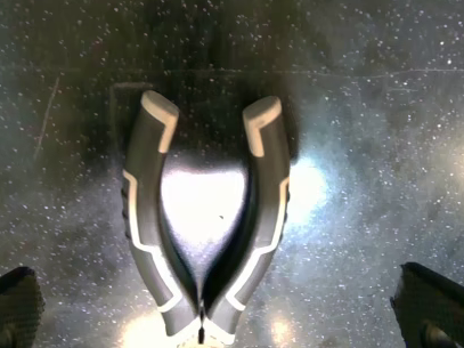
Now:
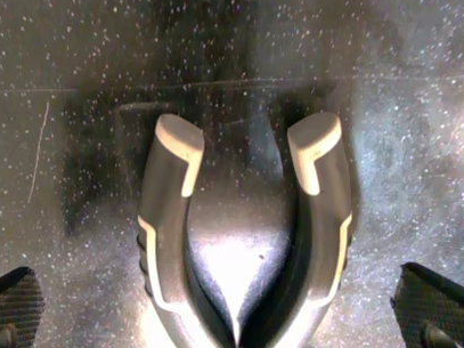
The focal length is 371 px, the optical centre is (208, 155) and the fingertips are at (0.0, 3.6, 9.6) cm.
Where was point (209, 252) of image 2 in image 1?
[179, 211]
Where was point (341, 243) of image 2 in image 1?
[281, 199]
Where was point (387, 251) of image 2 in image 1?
[322, 217]
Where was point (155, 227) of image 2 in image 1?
[137, 178]
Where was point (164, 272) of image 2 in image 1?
[142, 217]
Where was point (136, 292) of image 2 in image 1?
[116, 244]
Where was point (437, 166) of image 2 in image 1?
[359, 146]
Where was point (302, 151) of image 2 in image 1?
[251, 121]
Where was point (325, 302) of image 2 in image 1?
[269, 250]
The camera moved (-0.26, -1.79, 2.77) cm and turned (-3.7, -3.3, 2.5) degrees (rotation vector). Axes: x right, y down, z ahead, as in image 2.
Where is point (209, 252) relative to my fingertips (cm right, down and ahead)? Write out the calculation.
Same point in image 1: (179, 211)
Lens distortion: small
With the camera's turn undone = (179, 211) rotated by (3.7, 3.3, -2.5) degrees = (202, 187)
Disparity in y = 187 − 252 = -65 px
Pixels from centre = 187 − 155 = 32 px
Depth = (focal length × move down − pixels from centre × move ahead) ÷ disparity = (371 × (-1.79) − 32 × 2.77) ÷ (-65) = (-664.09 − 88.64) ÷ (-65) = -752.73 ÷ (-65) = 11.6 cm
Right of the camera = (x − centre x) × depth ÷ focal length = (209 − 208) × 11.6 ÷ 371 = 0.0 cm
Down from the camera = (y − centre y) × depth ÷ focal length = (252 − 155) × 11.6 ÷ 371 = 3.0 cm
Offset = (right, down, depth) − fingertips = (0.0, 3.0, 11.6) − (0.0, 3.6, 9.6) = (0.0, -0.6, 2.0) cm
Between the fingers? no
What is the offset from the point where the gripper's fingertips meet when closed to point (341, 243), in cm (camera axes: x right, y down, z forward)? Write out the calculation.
Same point in image 1: (281, 199)
Lens distortion: small
With the camera's turn undone = (281, 199) rotated by (3.7, 3.3, -2.5) degrees = (304, 172)
Disparity in y = 172 − 243 = -71 px
Pixels from centre = 172 − 155 = 17 px
Depth = (focal length × move down − pixels from centre × move ahead) ÷ disparity = (371 × (-1.79) − 17 × 2.77) ÷ (-71) = (-664.09 − 47.09) ÷ (-71) = -711.18 ÷ (-71) = 10.0 cm
Right of the camera = (x − centre x) × depth ÷ focal length = (341 − 208) × 10.0 ÷ 371 = 3.6 cm
Down from the camera = (y − centre y) × depth ÷ focal length = (243 − 155) × 10.0 ÷ 371 = 2.4 cm
Offset = (right, down, depth) − fingertips = (3.6, 2.4, 10.0) − (0.0, 3.6, 9.6) = (3.6, -1.2, 0.4) cm
Between the fingers? maybe
